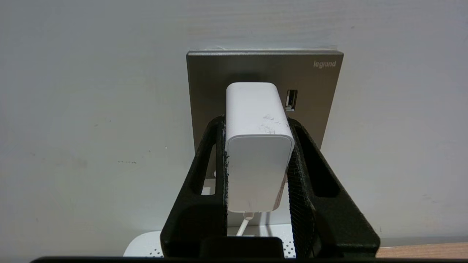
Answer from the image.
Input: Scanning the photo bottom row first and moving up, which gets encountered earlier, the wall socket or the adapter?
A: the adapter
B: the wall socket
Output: A
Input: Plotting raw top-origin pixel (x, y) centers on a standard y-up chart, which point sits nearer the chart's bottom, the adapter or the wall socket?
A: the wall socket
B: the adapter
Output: A
